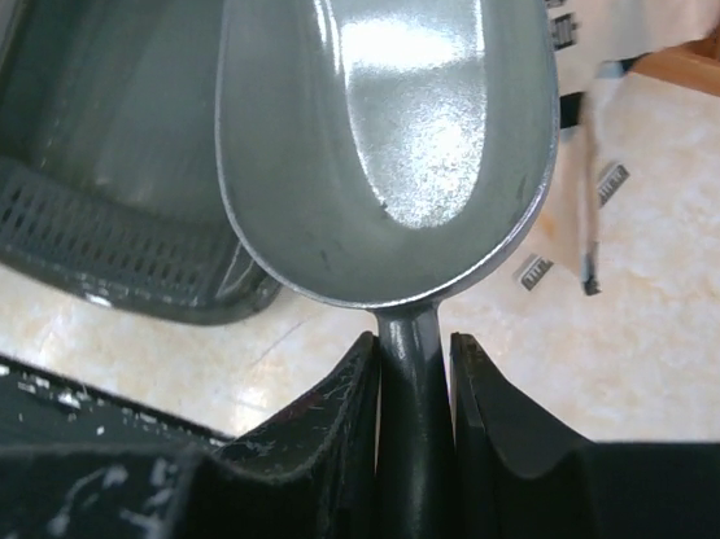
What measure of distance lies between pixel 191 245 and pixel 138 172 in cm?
12.0

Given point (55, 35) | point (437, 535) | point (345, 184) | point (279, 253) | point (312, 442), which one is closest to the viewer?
point (312, 442)

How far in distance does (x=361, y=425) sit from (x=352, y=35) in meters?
0.119

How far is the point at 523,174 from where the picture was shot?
136 millimetres

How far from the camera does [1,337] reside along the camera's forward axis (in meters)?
0.510

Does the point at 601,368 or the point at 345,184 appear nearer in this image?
the point at 345,184

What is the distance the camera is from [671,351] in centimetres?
48.7

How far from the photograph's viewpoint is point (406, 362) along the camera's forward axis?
12.4 centimetres

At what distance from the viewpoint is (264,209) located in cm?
14.3

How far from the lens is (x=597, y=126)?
0.292m

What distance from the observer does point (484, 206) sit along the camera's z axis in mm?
145

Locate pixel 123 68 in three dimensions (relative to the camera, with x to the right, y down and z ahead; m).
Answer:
(-0.202, -0.174, 0.512)

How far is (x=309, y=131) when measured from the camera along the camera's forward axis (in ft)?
0.521

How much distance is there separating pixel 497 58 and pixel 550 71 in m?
0.020

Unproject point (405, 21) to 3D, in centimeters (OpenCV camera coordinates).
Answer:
(1.3, -7.0, 15.7)

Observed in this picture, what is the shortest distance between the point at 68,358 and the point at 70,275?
0.111m

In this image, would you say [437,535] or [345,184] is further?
[345,184]

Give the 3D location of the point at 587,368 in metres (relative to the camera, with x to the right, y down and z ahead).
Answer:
(0.207, 0.091, 0.490)

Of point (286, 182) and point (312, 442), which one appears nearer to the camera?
point (312, 442)

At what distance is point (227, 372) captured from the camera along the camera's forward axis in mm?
502

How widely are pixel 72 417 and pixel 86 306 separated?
0.307ft

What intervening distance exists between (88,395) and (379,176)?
0.436m

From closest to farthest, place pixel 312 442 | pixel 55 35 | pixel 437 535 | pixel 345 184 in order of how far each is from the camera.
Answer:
pixel 312 442, pixel 437 535, pixel 345 184, pixel 55 35
